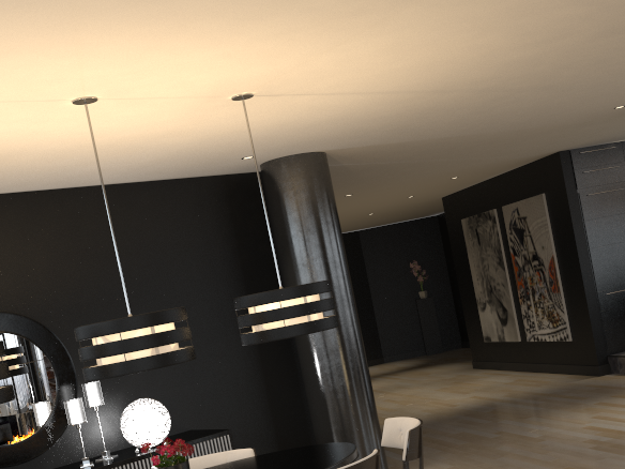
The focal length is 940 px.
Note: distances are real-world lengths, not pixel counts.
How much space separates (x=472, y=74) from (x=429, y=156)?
3.63m

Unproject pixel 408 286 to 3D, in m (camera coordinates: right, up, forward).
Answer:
(1.94, -1.05, 19.01)

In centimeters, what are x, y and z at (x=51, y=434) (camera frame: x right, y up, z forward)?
(-184, -141, 671)

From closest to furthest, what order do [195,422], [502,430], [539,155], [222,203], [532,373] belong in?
[195,422] → [222,203] → [502,430] → [539,155] → [532,373]

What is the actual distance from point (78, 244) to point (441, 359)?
11260 mm

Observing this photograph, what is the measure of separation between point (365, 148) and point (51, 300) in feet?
9.27

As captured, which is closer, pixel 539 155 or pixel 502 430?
pixel 502 430

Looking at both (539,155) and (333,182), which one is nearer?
(333,182)

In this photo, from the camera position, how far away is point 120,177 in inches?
281

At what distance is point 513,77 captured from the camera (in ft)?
20.1

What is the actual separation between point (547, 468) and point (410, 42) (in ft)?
11.9

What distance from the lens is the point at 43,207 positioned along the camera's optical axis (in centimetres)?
701

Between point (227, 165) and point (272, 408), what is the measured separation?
6.67 feet

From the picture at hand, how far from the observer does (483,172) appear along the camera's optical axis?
12115mm

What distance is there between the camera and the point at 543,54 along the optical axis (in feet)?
18.3

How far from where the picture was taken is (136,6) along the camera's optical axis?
3519mm

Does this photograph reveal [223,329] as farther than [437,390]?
No

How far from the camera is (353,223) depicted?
55.1 feet

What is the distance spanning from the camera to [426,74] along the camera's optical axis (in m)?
5.55

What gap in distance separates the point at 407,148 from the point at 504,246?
16.1 ft

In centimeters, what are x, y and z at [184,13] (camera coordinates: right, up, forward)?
(-47, 82, 369)

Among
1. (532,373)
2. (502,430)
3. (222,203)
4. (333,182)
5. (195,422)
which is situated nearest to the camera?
(195,422)

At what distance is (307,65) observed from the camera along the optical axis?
4.83 m
